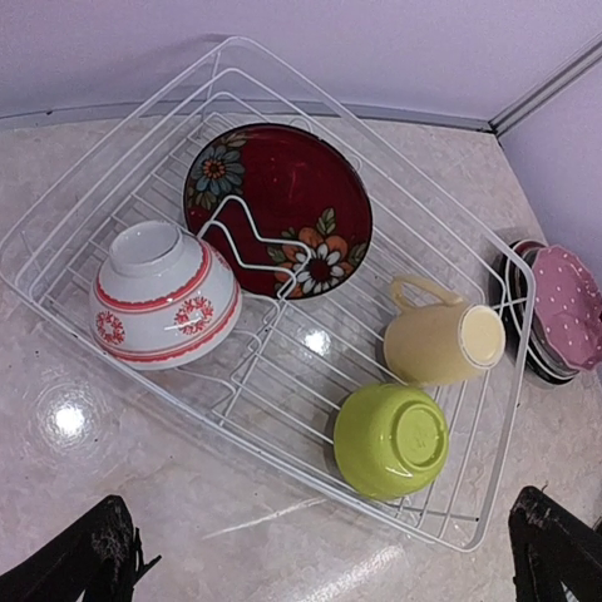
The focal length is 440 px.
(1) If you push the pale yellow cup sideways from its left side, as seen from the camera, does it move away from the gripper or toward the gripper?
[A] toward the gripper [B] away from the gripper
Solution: [B]
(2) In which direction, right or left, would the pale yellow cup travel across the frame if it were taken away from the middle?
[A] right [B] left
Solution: [A]
